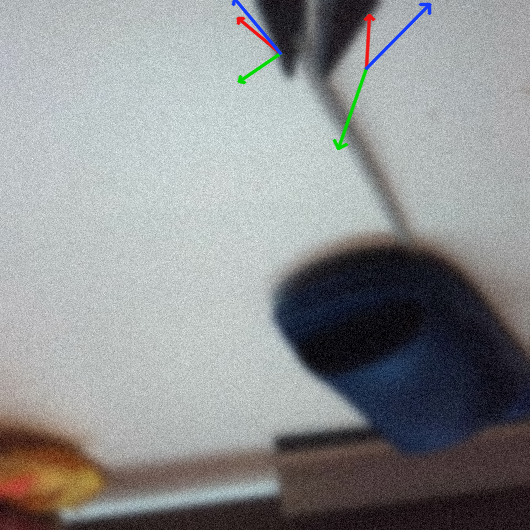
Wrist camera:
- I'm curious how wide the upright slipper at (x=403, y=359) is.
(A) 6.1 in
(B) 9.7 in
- (A)
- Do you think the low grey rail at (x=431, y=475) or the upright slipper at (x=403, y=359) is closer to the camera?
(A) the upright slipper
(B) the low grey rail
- (A)
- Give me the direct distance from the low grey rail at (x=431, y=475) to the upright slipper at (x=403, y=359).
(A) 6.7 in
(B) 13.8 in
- (B)
